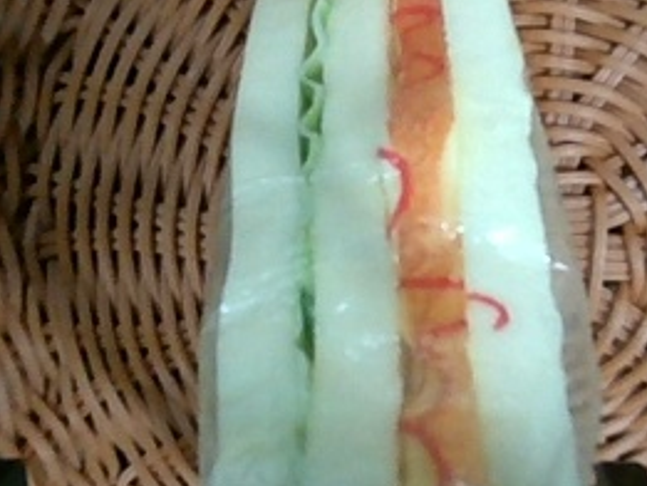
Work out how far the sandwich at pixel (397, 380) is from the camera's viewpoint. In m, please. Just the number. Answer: 0.130
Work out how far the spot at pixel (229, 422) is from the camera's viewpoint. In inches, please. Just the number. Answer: 5.3
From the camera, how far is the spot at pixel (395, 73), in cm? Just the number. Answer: 15.9
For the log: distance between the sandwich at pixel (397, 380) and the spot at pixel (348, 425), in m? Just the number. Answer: 0.009
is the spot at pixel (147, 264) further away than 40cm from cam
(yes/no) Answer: No.
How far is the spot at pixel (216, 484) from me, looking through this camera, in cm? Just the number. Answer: 13.1
